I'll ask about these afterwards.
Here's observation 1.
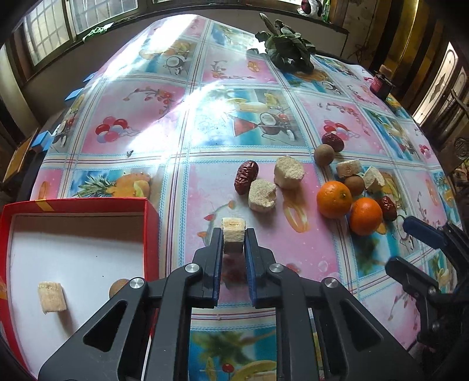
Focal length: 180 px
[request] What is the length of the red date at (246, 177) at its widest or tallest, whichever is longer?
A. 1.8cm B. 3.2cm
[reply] B
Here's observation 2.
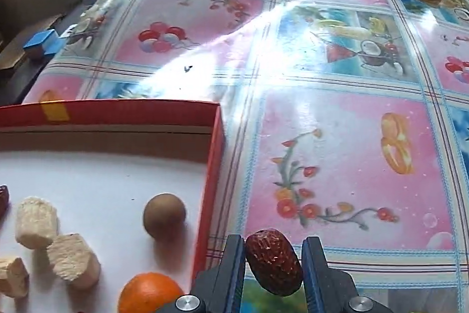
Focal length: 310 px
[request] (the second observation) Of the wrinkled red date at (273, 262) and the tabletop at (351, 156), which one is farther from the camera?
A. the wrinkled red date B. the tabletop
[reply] B
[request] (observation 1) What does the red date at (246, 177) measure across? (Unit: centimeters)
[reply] 1.6cm
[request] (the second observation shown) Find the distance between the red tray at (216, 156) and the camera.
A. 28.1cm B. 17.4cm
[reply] B
